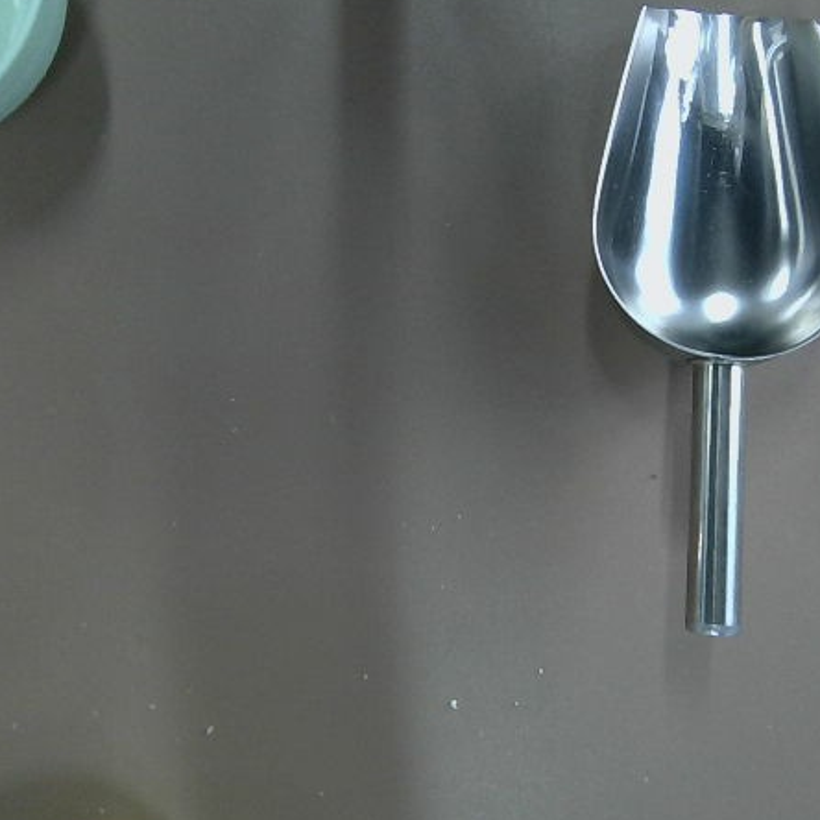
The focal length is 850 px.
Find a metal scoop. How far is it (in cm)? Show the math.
Pixel: (726, 211)
Opposite edges: (693, 631), (746, 16)
Span in pixels = √((746 - 693)² + (631 - 16)²) = 617 px
True span ≈ 23.1 cm
Distance = focal length · true span / span in pixels = 850 · 23.1 / 617 = 31.8 cm
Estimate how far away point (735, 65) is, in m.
0.326
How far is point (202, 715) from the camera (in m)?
0.338
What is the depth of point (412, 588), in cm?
34.0
